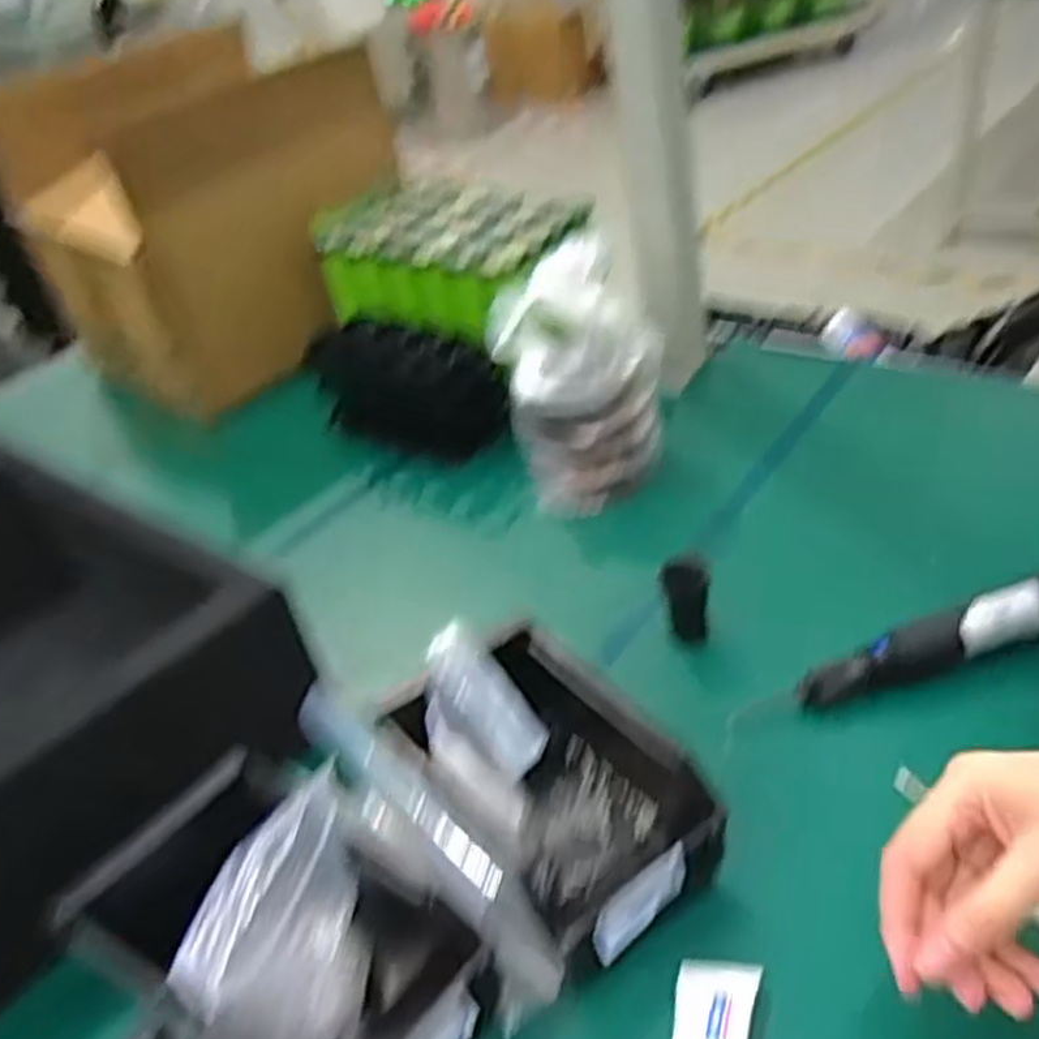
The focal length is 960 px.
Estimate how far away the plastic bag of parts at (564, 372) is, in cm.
73.3
